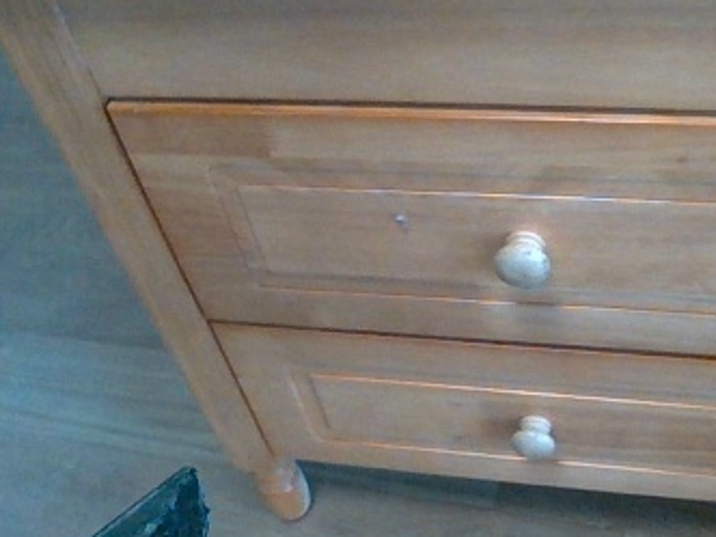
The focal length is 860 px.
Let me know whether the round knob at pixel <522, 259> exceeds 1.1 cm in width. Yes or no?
yes
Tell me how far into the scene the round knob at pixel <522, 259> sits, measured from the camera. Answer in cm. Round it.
38
